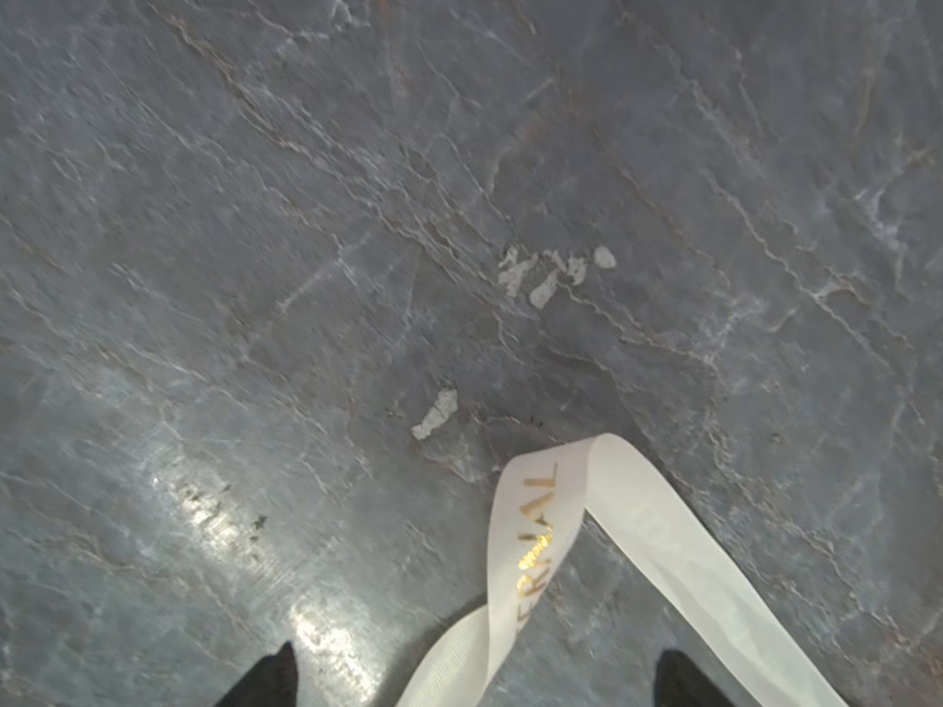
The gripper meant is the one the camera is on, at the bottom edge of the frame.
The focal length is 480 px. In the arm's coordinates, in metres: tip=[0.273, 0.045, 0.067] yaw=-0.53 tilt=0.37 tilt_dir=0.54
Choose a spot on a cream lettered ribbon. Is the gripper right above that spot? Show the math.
Cream lettered ribbon: at (594, 474)
Where the gripper would land: (422, 553)
Error right in the picture ≈ 0.056 m
Error up in the picture ≈ 0.023 m
Picture right, in the arm's axes = (cos(yaw), sin(yaw)) = (cos(-0.53), sin(-0.53)) = (0.863, -0.506)
Picture up, in the arm's axes = (-sin(yaw), cos(yaw)) = (0.506, 0.863)
Move = error right · picture right + error up · picture up = 0.056 · (0.863, -0.506) + 0.023 · (0.506, 0.863) = (0.060, -0.008) m
New position = tip + move = (0.273, 0.045) + (0.060, -0.008) = (0.333, 0.037) m
Length of the move = √(0.060² + (-0.008)²) = 0.061 m
Lined up (within 0.02 m)? 0.061 ≥ 0.02, so no
